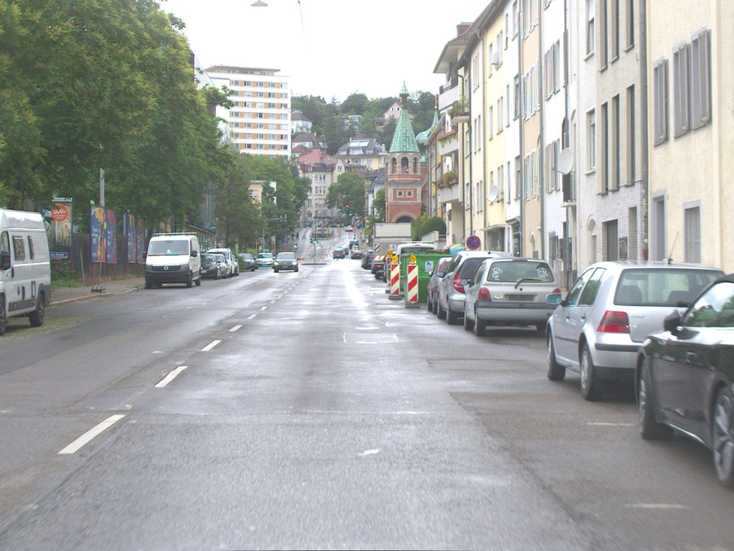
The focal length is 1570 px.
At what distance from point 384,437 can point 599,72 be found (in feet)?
114

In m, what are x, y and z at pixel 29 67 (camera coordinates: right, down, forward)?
(-7.59, -4.64, 35.18)

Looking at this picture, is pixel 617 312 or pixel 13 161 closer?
pixel 617 312

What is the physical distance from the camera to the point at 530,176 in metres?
66.0

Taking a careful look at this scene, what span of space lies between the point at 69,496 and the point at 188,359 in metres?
11.1

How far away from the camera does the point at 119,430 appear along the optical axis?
43.0ft

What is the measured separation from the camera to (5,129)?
34034 millimetres

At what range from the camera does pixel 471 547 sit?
8096mm

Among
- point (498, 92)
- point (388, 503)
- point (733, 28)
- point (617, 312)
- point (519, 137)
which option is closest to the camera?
point (388, 503)

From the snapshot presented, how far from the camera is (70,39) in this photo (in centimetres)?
3485

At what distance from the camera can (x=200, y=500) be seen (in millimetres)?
9511

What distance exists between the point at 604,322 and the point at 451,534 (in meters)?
7.70

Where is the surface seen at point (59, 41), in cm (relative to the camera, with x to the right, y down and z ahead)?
(-684, -517, 3491)

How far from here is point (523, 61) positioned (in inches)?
2657

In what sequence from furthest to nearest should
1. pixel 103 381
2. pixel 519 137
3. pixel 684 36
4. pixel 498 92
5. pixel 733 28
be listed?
pixel 498 92
pixel 519 137
pixel 684 36
pixel 733 28
pixel 103 381

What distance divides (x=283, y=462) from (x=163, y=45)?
2966 cm

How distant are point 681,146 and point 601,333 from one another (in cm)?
1969

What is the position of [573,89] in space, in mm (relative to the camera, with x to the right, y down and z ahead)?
(6936, -6199, 52978)

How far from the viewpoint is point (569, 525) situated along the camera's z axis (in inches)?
346

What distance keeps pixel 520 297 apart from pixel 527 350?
4.46 m

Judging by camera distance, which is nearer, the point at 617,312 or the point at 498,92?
the point at 617,312

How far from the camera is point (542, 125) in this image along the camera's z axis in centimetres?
6121

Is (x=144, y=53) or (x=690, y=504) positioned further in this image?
(x=144, y=53)
